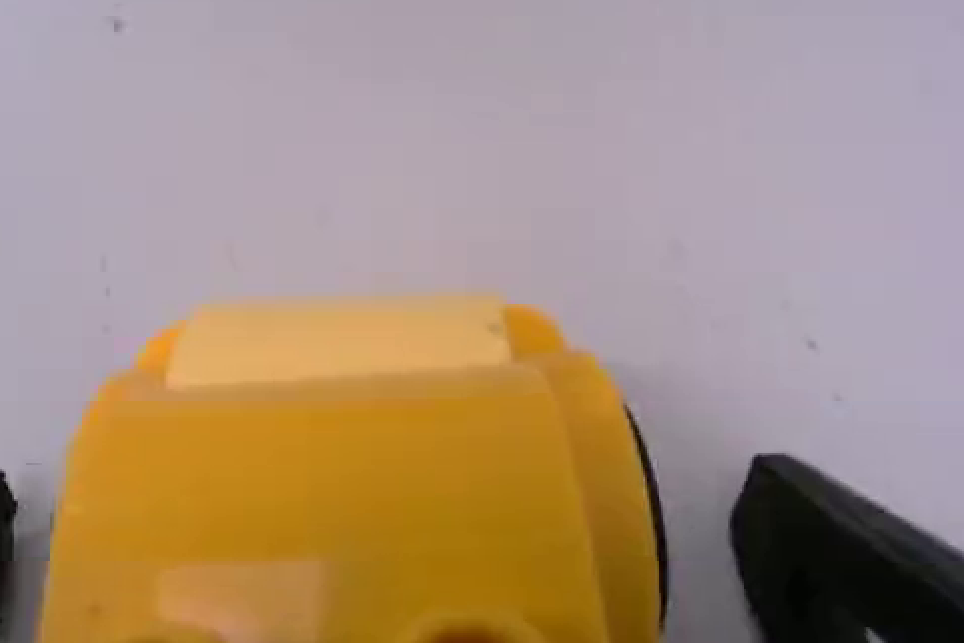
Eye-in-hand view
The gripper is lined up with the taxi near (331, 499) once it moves 0.00 m left and 0.03 m up.
